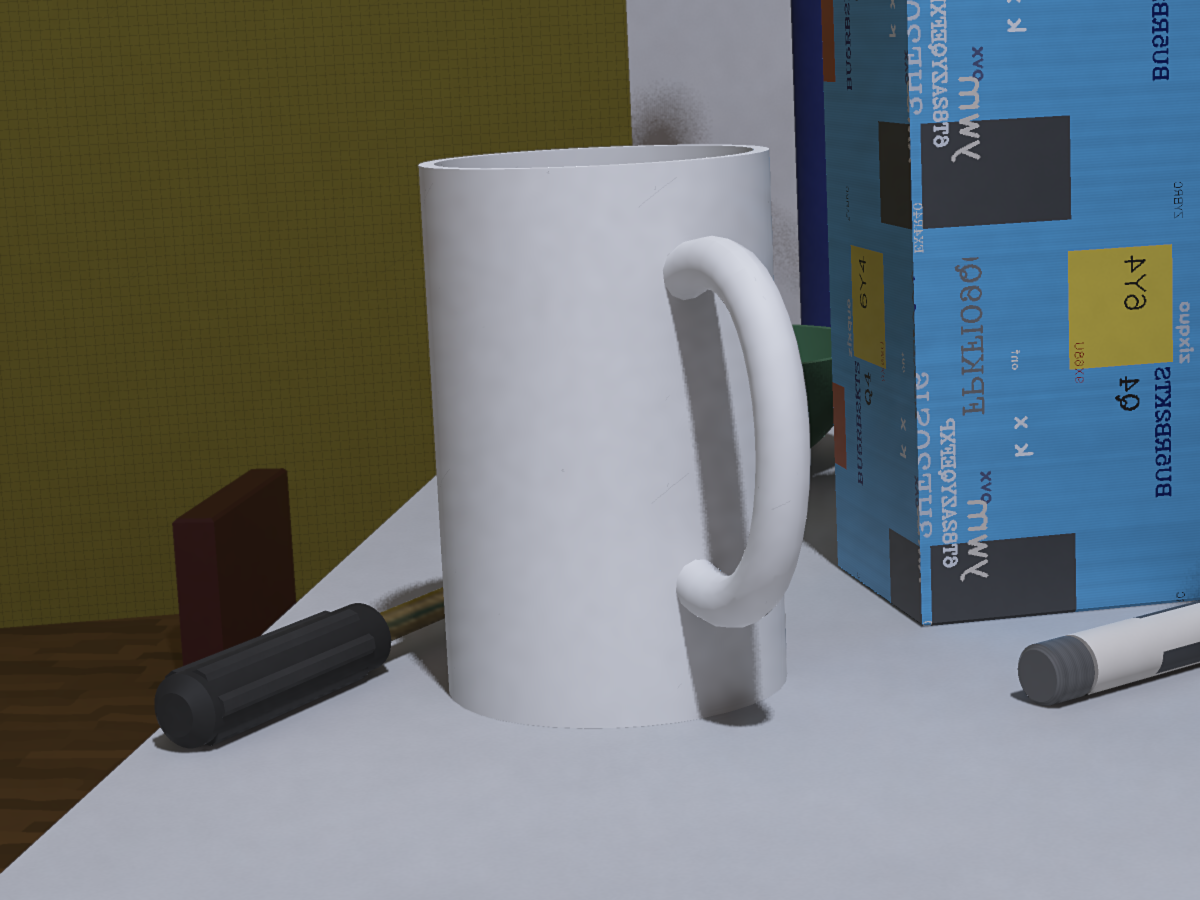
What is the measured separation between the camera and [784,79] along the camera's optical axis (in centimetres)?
130.4

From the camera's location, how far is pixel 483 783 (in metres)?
0.44

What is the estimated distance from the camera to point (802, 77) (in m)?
0.86

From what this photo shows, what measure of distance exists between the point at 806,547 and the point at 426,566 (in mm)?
97

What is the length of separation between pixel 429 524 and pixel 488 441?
207mm

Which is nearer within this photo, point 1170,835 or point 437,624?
point 1170,835

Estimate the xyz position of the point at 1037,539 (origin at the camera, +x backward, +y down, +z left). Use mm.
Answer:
(-542, 20, -96)

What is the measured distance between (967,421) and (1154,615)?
0.215 feet

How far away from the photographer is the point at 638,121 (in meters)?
1.32

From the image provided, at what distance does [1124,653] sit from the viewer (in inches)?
18.90

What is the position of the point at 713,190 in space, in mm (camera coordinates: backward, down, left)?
(-465, -49, -21)

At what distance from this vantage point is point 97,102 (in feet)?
10.59

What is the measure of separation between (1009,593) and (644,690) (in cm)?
10.8

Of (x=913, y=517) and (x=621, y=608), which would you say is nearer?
(x=621, y=608)

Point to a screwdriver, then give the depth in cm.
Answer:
[283,669], 48.7 cm

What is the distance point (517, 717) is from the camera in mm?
481

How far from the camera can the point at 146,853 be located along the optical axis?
414 mm

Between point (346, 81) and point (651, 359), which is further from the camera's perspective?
point (346, 81)
